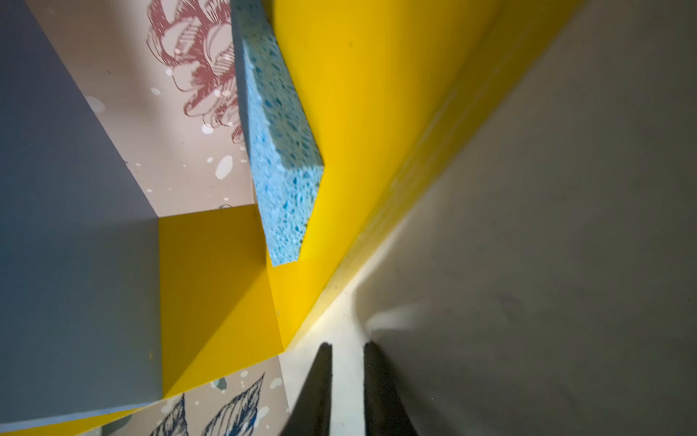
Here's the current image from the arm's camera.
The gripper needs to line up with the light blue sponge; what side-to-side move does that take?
Left by 0.8 in.
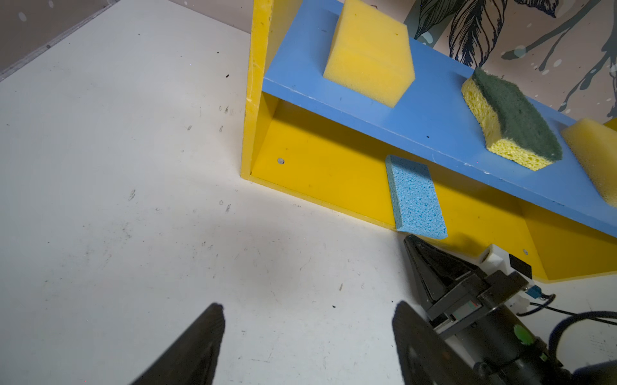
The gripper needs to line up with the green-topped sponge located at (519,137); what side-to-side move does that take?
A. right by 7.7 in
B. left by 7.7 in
A
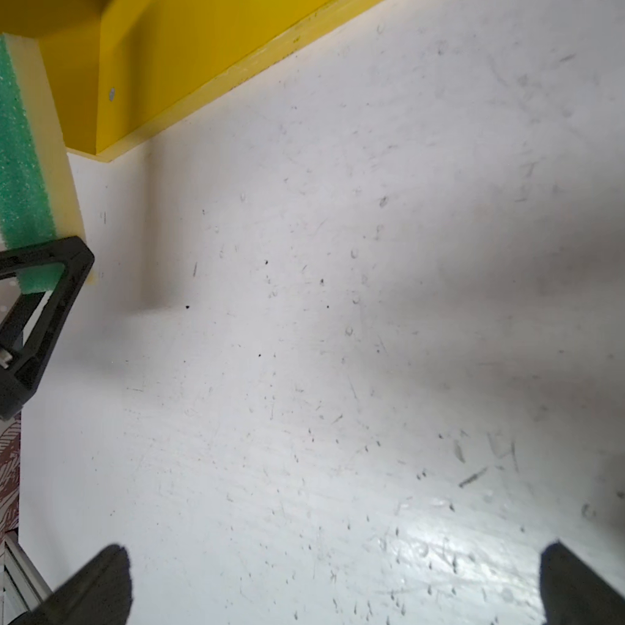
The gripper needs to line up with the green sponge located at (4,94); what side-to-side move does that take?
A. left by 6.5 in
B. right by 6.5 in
A
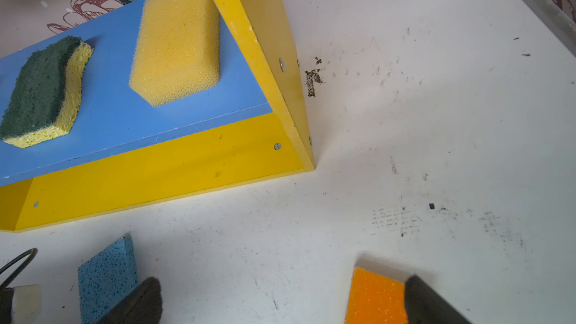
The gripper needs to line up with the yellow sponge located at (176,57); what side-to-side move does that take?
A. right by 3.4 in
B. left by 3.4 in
B
